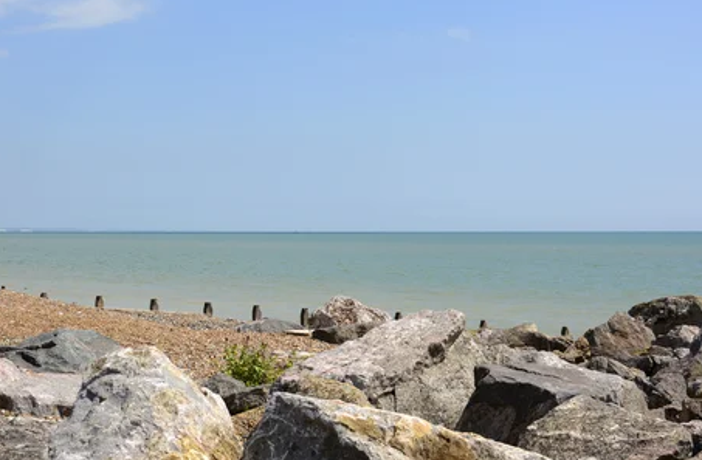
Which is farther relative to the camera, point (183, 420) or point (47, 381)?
point (47, 381)

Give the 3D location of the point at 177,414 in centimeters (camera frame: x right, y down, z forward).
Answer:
(-112, 119, 667)

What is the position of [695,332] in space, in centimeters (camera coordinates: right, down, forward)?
(717, 213, 2193)

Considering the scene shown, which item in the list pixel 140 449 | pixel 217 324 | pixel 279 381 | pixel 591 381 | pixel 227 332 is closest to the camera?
pixel 140 449

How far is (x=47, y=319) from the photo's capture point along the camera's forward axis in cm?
2124

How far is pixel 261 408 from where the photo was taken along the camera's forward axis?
400 inches

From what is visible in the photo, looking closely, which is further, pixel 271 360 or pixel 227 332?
pixel 227 332

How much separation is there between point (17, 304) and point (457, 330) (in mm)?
17428

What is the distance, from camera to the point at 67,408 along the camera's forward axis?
10004 mm

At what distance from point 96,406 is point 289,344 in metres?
14.1

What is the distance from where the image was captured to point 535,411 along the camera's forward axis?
10.1 meters

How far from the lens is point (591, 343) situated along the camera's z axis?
21.4 metres

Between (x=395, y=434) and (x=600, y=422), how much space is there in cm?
379

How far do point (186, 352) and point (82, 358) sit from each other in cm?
442

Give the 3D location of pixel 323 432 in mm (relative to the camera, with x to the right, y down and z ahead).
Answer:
(-176, 1276, 6533)

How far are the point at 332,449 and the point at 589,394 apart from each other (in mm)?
4780

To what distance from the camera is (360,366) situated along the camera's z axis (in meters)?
10.7

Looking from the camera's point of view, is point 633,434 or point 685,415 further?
point 685,415

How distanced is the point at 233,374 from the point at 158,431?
23.1ft

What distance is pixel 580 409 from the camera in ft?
32.3

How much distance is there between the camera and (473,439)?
6.77 metres

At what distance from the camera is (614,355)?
19486 millimetres

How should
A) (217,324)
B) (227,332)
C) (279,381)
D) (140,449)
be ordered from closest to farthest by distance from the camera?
(140,449), (279,381), (227,332), (217,324)
